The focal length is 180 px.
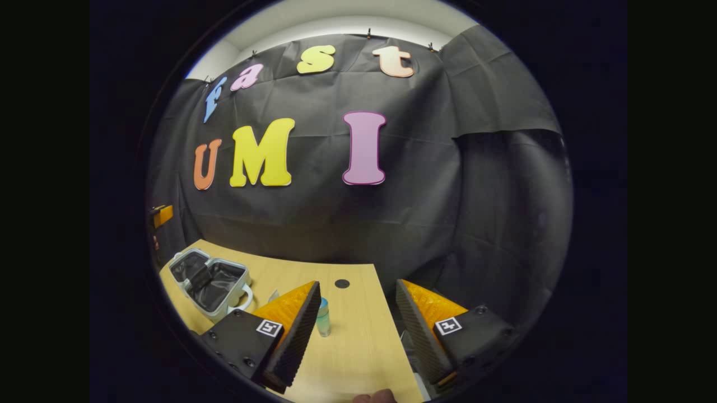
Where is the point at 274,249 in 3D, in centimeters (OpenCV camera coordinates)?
(-37.2, 16.3, 77.5)

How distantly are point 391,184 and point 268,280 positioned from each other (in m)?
0.65

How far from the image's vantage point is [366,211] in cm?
74.6

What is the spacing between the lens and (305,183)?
702 mm

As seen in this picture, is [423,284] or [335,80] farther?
[423,284]

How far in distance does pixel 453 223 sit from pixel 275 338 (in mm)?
888

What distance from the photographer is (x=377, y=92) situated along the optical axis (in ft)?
2.02

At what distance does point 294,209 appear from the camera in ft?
2.38

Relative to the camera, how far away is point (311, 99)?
24.40 inches

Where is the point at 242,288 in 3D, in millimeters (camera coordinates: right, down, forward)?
(-369, 260, 477)

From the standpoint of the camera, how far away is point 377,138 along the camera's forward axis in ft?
2.19

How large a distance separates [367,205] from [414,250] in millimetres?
323

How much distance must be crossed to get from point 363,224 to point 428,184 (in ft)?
1.11

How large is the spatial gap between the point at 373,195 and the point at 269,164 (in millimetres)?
461

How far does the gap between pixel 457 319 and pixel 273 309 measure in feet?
0.35

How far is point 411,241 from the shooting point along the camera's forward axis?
790mm

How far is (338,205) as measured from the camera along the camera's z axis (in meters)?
0.73

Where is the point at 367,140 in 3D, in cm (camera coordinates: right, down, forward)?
(4.8, -35.1, 66.7)

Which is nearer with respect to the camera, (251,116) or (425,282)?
(251,116)

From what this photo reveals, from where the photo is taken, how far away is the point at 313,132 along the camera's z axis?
2.154ft
